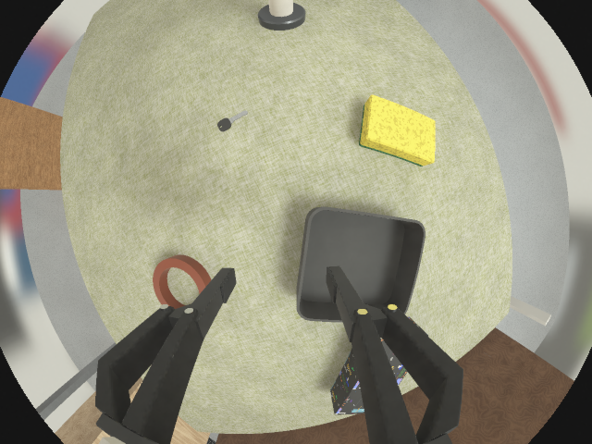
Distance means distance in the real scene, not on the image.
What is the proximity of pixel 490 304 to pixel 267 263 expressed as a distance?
1.738 ft

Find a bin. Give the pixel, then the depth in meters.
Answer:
(362, 256), 0.271 meters

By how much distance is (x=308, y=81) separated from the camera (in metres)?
0.254

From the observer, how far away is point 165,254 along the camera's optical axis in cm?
27.3

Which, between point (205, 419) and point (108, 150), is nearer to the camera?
point (108, 150)

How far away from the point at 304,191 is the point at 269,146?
0.080 m

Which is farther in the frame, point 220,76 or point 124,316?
point 124,316

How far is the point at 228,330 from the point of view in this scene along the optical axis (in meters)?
0.283

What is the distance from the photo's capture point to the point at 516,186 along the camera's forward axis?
0.983 meters

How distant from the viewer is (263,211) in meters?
0.269

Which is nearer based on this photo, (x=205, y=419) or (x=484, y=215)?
(x=484, y=215)

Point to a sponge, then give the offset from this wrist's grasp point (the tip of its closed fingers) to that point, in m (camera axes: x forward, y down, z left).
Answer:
[398,131], offset (0.090, -0.160, -0.149)

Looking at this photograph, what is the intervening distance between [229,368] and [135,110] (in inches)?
20.65

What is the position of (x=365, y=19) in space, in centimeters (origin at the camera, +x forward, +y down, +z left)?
(24.0, -41.4, -14.3)

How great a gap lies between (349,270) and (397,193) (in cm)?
13.3

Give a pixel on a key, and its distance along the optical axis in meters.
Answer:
(228,122), 0.256 meters

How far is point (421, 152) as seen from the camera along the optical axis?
0.229 meters

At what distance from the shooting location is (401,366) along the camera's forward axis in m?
0.222

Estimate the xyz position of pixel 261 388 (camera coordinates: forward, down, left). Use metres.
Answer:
(0.294, 0.328, 0.068)

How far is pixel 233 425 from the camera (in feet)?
1.015
